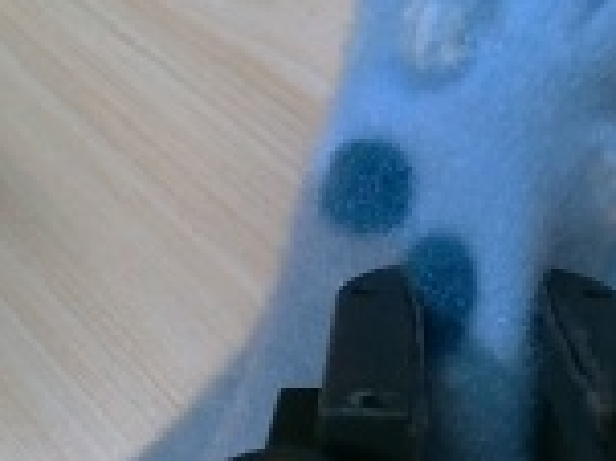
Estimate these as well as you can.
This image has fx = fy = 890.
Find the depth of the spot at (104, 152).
approx. 20.4 cm

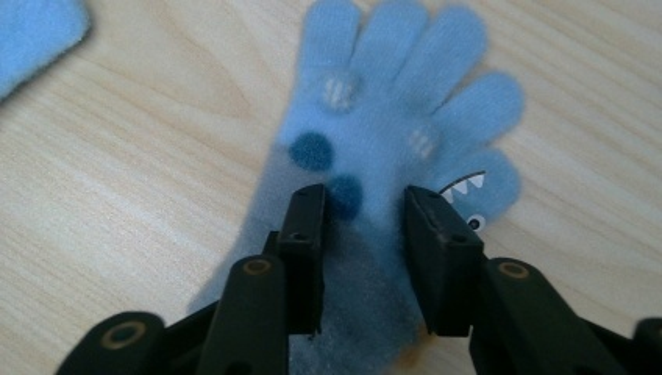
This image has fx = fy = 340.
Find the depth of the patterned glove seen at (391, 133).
approx. 10.6 cm

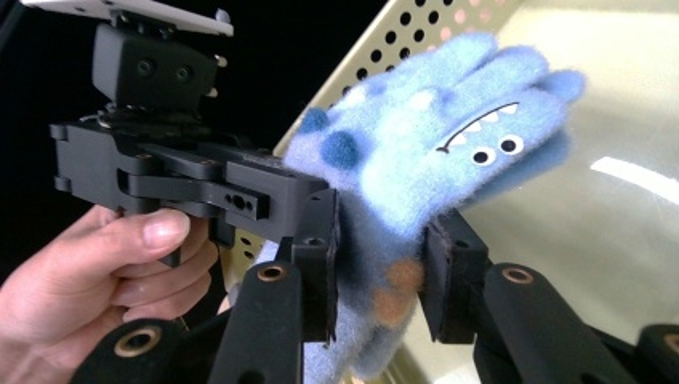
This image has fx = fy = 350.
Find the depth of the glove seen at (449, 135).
approx. 8.9 cm

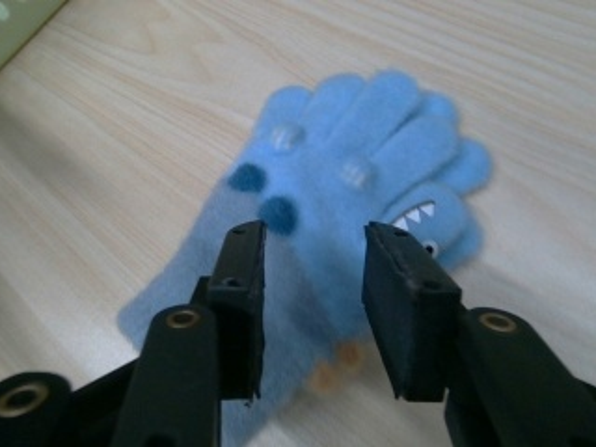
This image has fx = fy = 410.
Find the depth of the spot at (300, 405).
approx. 13.6 cm

